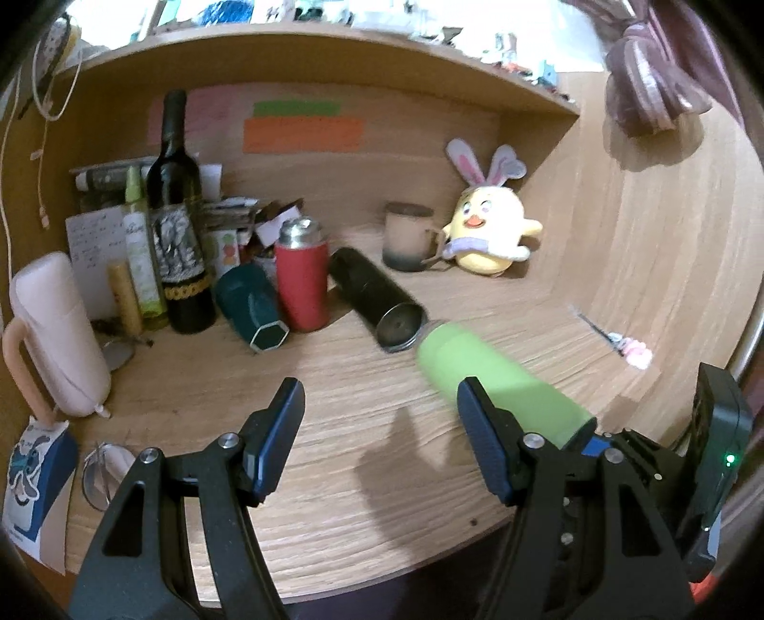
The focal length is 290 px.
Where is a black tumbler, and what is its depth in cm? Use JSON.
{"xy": [377, 305], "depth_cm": 31.1}
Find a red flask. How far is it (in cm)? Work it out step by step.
Pixel: (301, 282)
Opposite edges: (276, 275), (328, 273)
Apparent size = √((328 − 276)² + (275 − 273)²) = 52 px
Physical size ≈ 5.9 cm
Distance = focal length × physical size ÷ apparent size = 290 × 5.9 ÷ 52 = 32.9 cm
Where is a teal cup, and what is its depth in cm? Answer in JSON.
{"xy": [251, 308], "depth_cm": 28.5}
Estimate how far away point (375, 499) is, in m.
0.172
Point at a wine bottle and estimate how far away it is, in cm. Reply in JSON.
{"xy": [179, 229], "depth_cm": 25.4}
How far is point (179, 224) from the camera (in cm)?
25.1
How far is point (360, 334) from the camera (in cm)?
35.3
